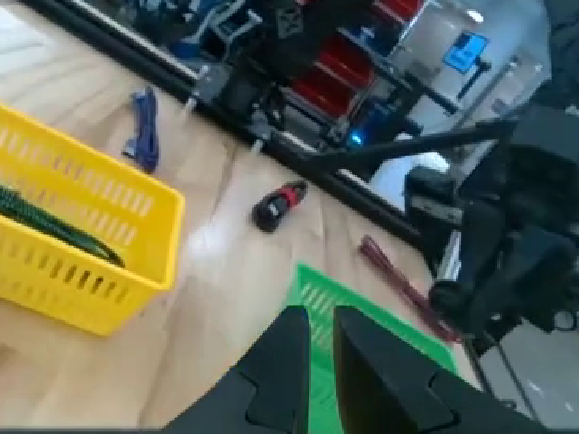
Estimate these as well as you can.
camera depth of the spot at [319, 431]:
12.7 inches
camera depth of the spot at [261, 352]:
3.2 inches
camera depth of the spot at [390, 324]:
15.9 inches
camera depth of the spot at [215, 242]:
18.4 inches
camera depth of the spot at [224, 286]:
16.4 inches
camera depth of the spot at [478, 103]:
161.7 inches
